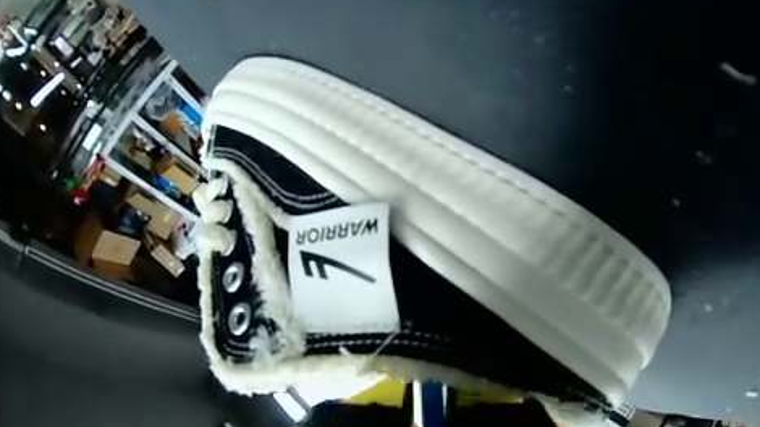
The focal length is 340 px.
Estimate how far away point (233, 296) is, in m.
0.108
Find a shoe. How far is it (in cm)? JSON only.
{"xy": [516, 295], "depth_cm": 8.0}
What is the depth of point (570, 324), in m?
0.076
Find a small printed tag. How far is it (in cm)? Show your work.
Pixel: (340, 272)
Opposite edges: (336, 209), (347, 331)
Span in the image = sqrt((347 - 336)^2 + (331 - 209)^2) = 122 px
Physical span ≈ 3.5 cm
Depth = focal length * physical span / span in the image = 340 * 3.5 / 122 = 9.8 cm
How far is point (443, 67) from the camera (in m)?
0.069
